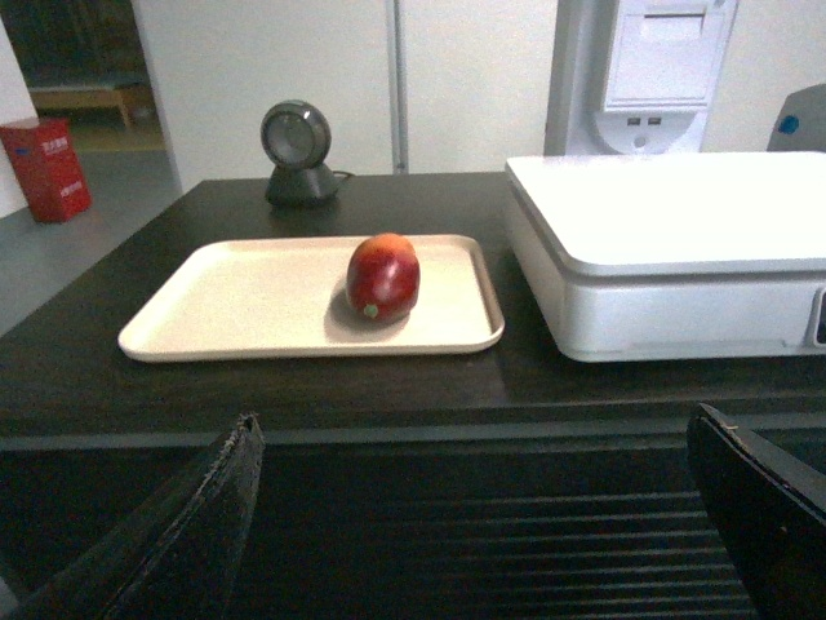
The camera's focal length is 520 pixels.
(1) The dark red mango at (383, 277) is on the left or the right of the end effector?
Solution: left
(2) To get my fingers lined up with the beige tray at (234, 304), which way and how far do I move sideways? Answer in m.
Solution: 0.180 to the left
(3) Estimate how much forward motion is left before the fingertips draw level with the dark red mango at (383, 277). Answer in m.
Solution: 0.294
